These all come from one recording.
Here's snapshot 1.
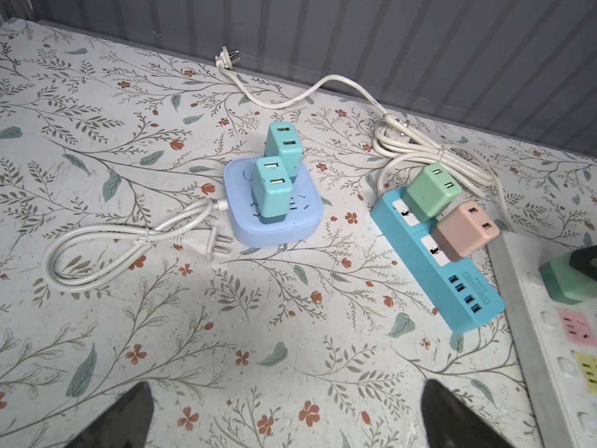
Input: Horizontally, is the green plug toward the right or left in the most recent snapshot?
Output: right
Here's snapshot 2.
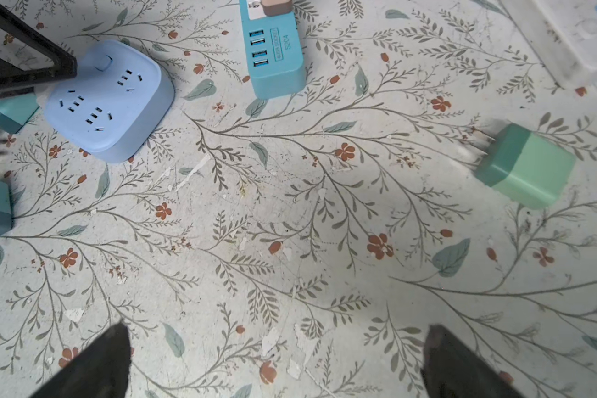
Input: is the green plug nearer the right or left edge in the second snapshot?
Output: right
